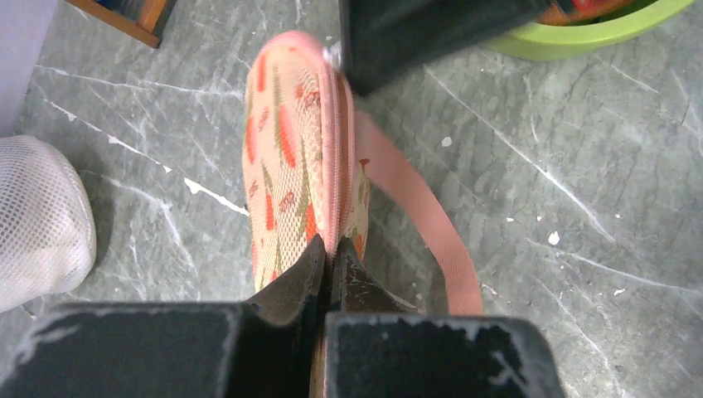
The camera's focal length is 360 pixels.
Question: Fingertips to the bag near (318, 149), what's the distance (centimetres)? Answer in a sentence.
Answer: From the end effector fingertips to the bag near (318, 149) it is 3.9 cm.

